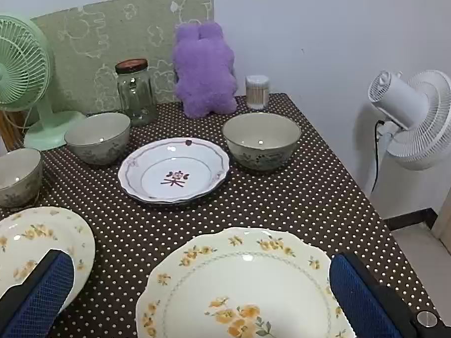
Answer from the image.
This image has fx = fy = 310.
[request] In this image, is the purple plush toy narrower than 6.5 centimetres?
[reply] No
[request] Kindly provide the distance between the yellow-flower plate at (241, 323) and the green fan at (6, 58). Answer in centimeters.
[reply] 55.2 centimetres
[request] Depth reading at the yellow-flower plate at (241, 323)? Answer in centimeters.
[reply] 27.8 centimetres
